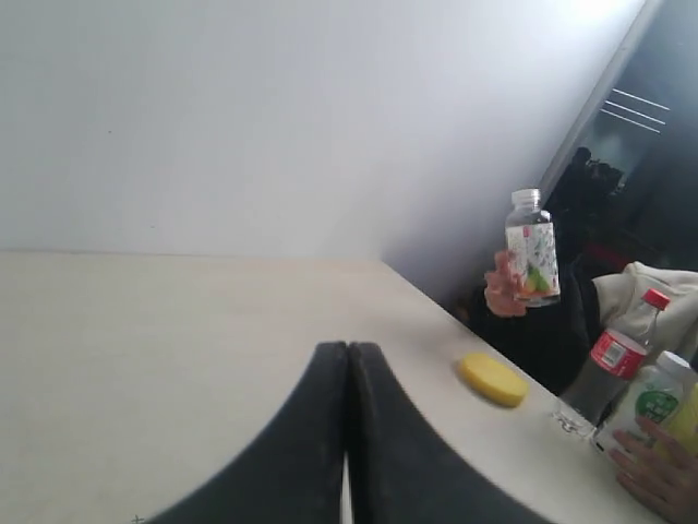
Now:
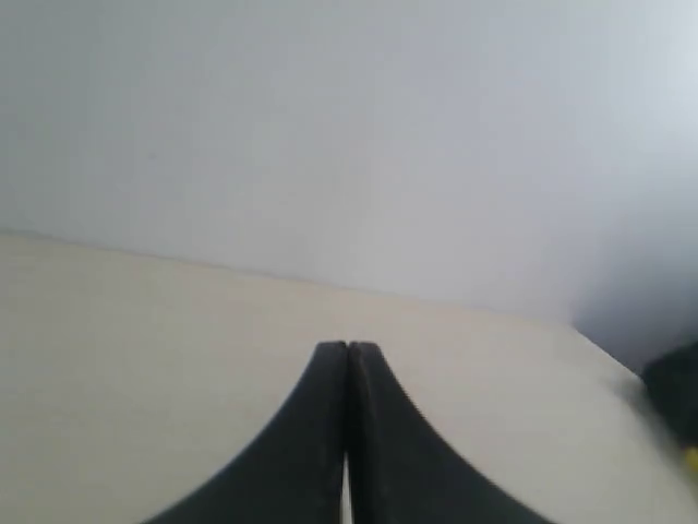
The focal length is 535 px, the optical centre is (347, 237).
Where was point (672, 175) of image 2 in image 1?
[474, 122]
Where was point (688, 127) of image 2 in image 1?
[487, 75]
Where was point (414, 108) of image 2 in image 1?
[204, 58]
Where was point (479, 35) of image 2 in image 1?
out of view
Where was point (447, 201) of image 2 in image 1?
[255, 159]
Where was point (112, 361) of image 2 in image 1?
out of view
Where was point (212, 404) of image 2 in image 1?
out of view
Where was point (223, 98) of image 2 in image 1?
out of view
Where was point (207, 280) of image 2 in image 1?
out of view
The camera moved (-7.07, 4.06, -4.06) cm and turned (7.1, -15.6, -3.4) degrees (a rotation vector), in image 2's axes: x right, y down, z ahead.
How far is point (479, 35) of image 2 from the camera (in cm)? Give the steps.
Match in image 1: out of view, so can't triangulate
Depth ≈ 73.9 cm
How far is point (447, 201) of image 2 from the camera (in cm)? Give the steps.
Match in image 1: (255, 159)
Lens distortion: small
With the camera's turn undone = (255, 159) rotated by (-7.1, 15.6, 3.4) degrees = (405, 226)
Parallax in x = 405 - 447 = -42 px
Pixels from centre = 405 - 347 = 58 px
Depth = (focal length · move right - pixels from centre · move ahead) / parallax = (535 · (-7.07) - 58 · (-4.06)) / (-42) = (-3782.45 - (-235.48)) / (-42) = -3546.97 / (-42) = 84.5 cm
